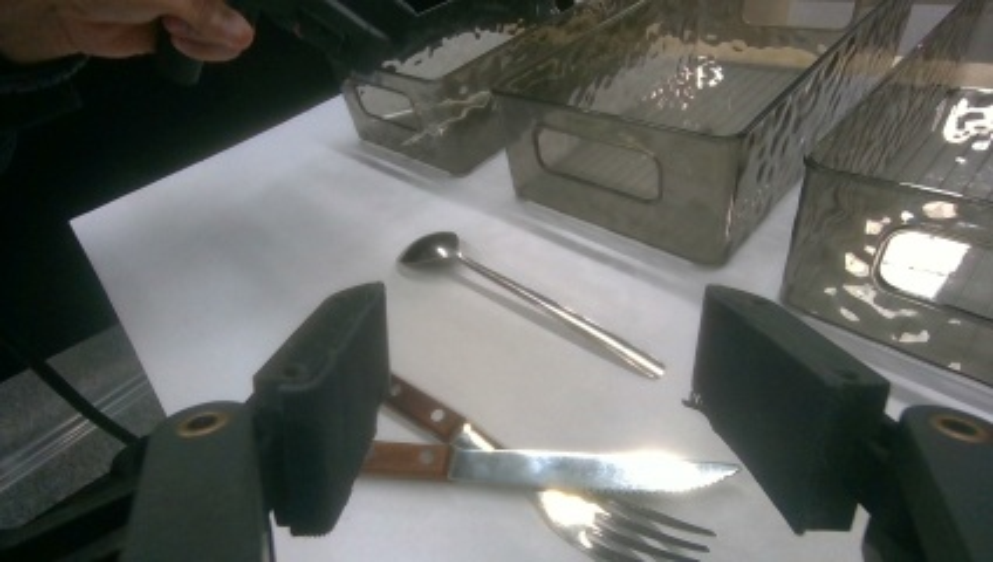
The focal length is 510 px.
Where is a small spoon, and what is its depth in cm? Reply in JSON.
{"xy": [436, 251], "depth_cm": 32.3}
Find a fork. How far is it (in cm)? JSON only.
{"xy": [612, 528], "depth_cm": 18.1}
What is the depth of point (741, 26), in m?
0.427
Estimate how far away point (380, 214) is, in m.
0.373
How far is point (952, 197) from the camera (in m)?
0.164
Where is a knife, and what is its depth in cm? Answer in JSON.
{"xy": [607, 474], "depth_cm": 19.5}
